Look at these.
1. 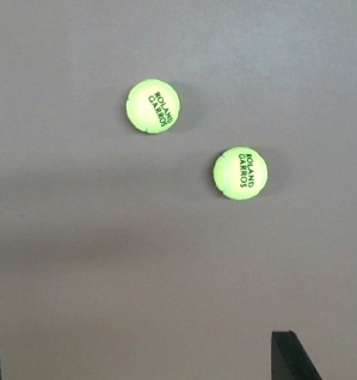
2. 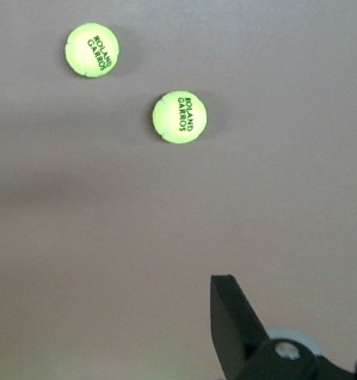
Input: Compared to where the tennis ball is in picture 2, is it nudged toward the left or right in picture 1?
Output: right
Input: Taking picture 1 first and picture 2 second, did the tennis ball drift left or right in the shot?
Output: left
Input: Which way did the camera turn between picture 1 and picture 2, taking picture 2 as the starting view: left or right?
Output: left
